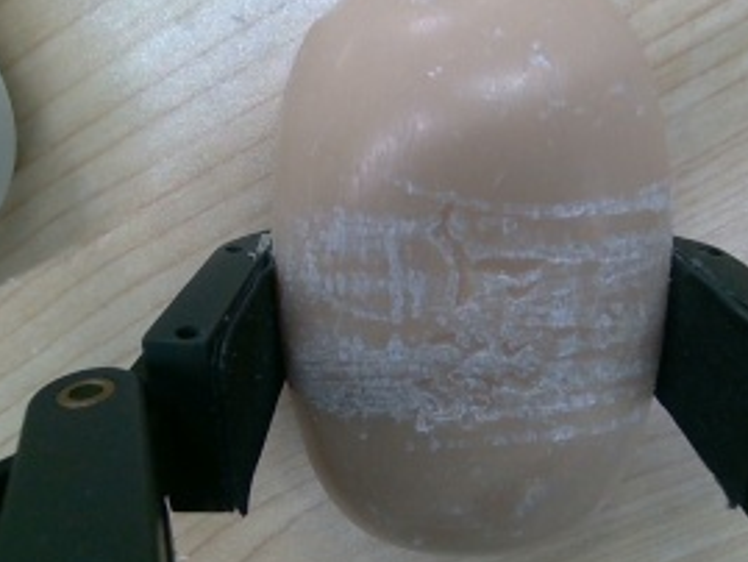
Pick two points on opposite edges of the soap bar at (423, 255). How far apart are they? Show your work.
Real size ≈ 4.9 cm
Opposite edges: (276, 255), (668, 255)
Size in pixels = 668 − 276 = 392 px
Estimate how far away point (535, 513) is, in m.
0.079
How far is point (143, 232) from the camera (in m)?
0.105
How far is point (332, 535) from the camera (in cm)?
12.1
